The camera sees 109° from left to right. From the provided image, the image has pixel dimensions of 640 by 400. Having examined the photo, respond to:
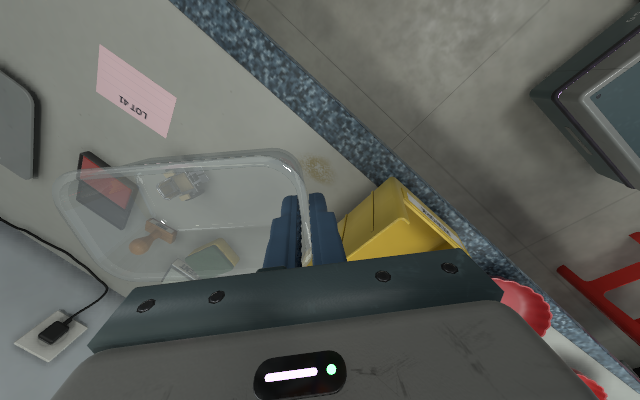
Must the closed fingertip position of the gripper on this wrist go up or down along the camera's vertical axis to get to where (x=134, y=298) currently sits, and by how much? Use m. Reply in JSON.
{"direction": "down", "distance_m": 0.026}

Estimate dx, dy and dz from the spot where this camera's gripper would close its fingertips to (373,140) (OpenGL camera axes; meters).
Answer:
(0.086, 0.088, -0.157)

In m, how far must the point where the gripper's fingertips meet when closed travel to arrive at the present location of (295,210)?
0.025

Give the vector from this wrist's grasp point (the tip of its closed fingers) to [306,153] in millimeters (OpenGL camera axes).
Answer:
(-10, 75, -182)

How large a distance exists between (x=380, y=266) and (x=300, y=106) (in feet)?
0.961

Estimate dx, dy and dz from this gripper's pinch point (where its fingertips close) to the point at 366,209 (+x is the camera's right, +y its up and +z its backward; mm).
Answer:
(76, -9, -156)

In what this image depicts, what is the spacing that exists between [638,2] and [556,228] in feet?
2.613

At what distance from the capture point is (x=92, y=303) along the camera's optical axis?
60.8cm

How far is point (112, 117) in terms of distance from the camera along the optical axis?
1.264ft

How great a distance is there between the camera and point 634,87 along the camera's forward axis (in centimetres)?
56.4

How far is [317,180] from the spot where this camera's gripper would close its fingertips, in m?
0.202

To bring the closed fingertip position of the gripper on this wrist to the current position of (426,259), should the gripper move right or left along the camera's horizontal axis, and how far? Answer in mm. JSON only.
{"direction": "right", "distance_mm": 46}

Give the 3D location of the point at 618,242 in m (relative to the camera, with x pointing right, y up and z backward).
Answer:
(1.298, -0.185, -0.990)

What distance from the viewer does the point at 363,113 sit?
95.6 cm

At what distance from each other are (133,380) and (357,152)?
318mm

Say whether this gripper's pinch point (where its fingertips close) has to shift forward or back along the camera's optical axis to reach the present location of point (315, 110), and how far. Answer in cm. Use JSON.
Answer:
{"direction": "forward", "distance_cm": 15.4}

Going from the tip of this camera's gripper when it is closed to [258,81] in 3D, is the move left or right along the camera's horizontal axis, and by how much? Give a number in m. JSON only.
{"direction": "left", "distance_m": 0.073}

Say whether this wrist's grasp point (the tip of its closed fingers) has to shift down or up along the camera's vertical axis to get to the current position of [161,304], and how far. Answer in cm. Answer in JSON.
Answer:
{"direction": "down", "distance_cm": 2.6}

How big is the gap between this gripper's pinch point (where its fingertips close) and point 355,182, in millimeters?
202

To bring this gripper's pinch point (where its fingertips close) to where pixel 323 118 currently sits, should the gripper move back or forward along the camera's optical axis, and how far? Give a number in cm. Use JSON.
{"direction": "forward", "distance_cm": 15.7}
